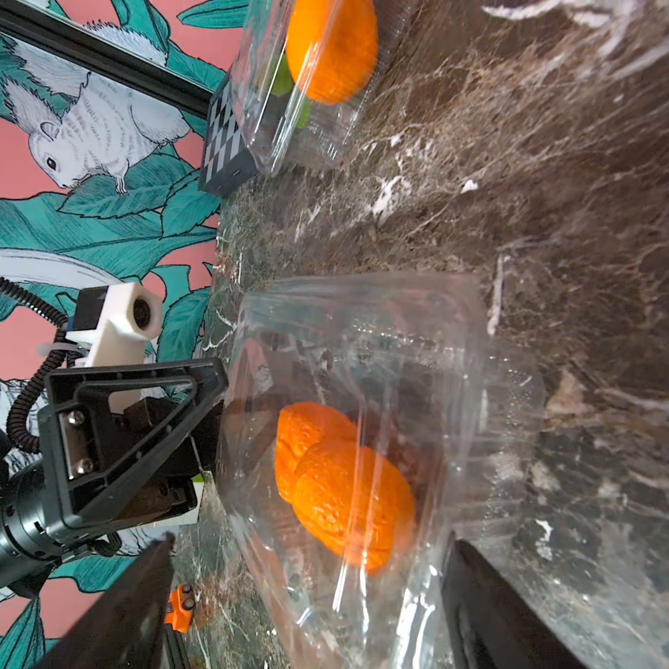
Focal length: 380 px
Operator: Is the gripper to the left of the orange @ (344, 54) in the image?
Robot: yes
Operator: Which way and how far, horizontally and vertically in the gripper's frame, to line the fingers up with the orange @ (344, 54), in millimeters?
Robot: right by 23, then up by 134
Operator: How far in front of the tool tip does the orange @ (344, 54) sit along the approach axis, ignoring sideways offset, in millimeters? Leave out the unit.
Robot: 221
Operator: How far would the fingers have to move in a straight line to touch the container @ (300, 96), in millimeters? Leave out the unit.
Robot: 238
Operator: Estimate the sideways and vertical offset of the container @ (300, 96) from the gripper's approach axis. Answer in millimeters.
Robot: left by 5, then up by 112
